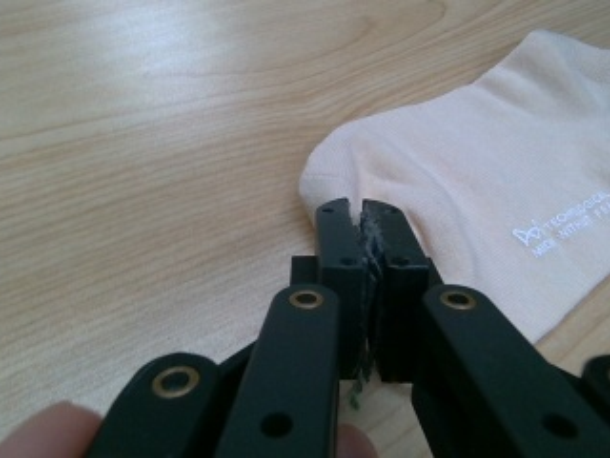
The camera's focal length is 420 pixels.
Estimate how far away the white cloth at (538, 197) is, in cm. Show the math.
Actual span ≈ 8.3 cm
Opposite edges: (458, 90), (600, 279)
Apparent span = √((600 − 458)² + (279 − 90)²) = 236 px
Distance = focal length × actual span ÷ apparent span = 420 × 8.3 ÷ 236 = 14.8 cm
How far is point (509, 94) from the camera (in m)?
0.160
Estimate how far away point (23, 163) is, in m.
0.118
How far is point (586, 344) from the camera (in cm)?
11.4
